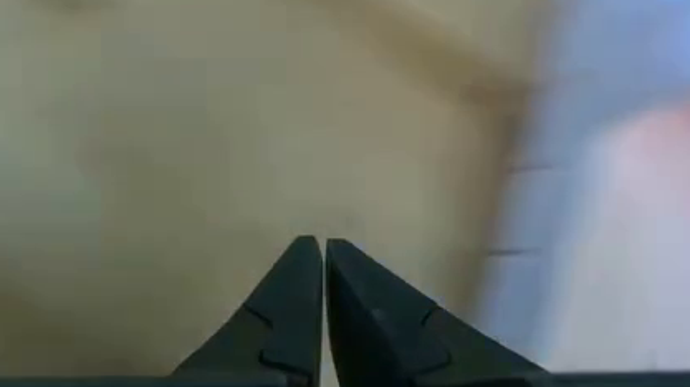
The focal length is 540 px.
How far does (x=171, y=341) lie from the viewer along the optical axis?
0.130 meters

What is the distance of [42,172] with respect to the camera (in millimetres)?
118

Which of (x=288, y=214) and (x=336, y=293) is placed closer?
(x=336, y=293)

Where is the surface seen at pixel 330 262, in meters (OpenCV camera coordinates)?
(-0.003, 0.012, 0.094)

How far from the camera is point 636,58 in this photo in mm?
163

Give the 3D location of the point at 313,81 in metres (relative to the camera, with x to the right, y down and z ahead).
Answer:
(-0.009, -0.030, 0.144)

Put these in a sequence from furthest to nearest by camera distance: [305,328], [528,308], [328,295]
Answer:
1. [528,308]
2. [328,295]
3. [305,328]

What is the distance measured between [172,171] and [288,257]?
51 mm

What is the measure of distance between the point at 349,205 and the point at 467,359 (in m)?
0.088

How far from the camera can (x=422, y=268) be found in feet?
0.516

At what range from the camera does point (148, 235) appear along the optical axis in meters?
0.128

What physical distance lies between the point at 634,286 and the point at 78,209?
155mm

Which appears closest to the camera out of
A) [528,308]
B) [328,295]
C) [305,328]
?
[305,328]

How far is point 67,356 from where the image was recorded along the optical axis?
12.1cm

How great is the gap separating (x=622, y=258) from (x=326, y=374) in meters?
0.092

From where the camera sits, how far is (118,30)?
4.92 inches

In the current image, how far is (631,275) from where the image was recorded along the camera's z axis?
16.6 centimetres

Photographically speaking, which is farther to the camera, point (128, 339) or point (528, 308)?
point (528, 308)

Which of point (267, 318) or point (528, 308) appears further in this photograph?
point (528, 308)

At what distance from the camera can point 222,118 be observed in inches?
5.32

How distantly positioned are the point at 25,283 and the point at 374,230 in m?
0.089

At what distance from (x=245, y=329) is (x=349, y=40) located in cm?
10.1

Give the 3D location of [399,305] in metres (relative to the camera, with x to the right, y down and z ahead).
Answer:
(0.007, 0.015, 0.076)
